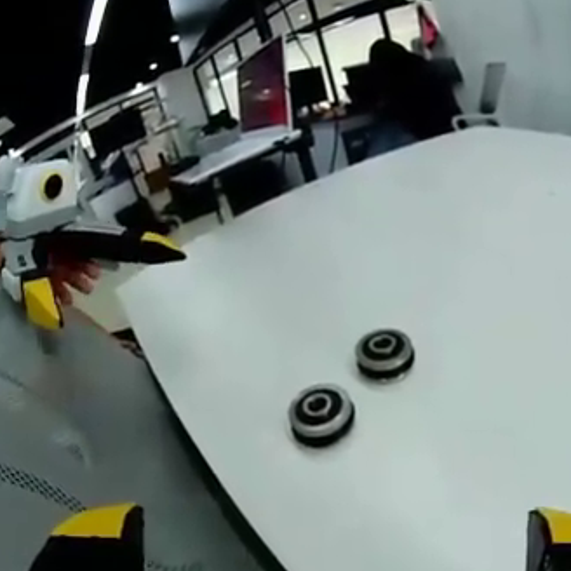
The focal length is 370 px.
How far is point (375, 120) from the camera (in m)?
1.899
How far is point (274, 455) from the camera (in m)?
0.234
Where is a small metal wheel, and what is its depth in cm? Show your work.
Location: (322, 413)
Edges: (291, 430), (350, 400)
Apparent size = √((350 - 291)² + (430 - 400)²) = 66 px
True size ≈ 4.3 cm
Depth = focal length × true size / apparent size = 370 × 4.3 / 66 = 24.1 cm
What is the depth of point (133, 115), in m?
2.523
